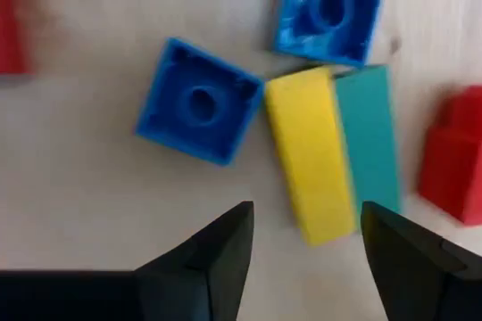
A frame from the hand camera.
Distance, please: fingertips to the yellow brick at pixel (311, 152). Approx. 2.3 cm
